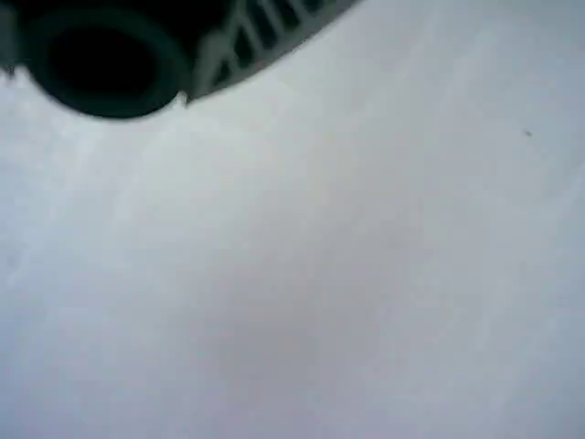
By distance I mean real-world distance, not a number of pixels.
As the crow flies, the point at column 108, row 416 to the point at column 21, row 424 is 5.3 cm.
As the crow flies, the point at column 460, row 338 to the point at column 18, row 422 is 28.7 cm.
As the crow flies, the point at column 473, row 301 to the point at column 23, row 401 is 29.9 cm.
